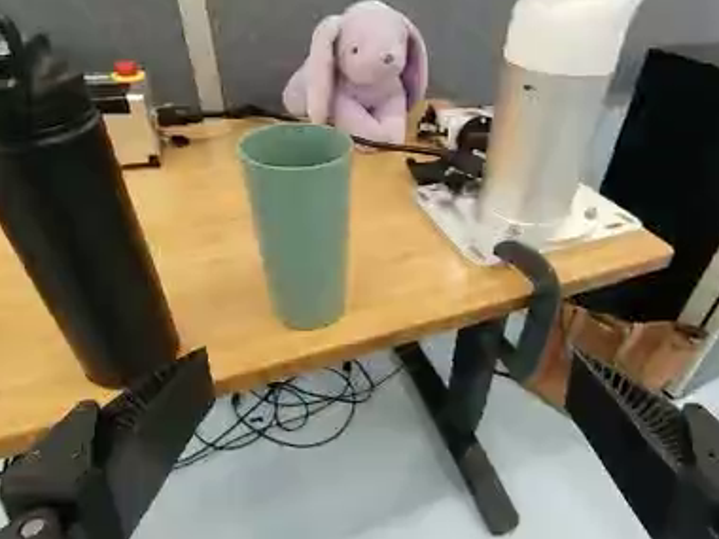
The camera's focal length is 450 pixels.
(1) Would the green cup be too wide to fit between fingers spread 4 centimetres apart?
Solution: yes
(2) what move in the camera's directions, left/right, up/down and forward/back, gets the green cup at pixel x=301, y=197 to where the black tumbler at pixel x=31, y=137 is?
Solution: left: 12.5 centimetres; up: 2.0 centimetres; back: 9.2 centimetres
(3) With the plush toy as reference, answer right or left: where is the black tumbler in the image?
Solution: left
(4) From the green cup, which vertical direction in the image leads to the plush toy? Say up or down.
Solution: up
